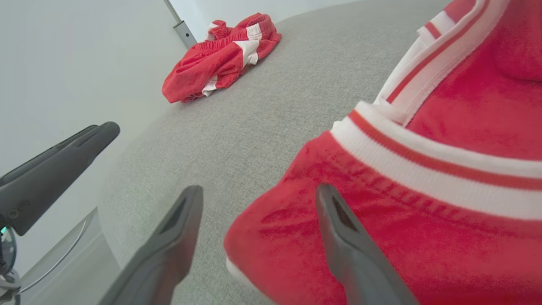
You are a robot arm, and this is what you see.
1. Is it the point at (204, 181) or the point at (21, 117) that's farther from the camera?
The point at (21, 117)
2. Is it the point at (357, 260) or the point at (450, 118) that's farther from the camera?
The point at (450, 118)
3. Is it the point at (150, 133) or the point at (508, 65) that's farther from the camera?
The point at (150, 133)
4. Looking at this photo, what's the depth of the point at (50, 81)?
Around 82.6 cm
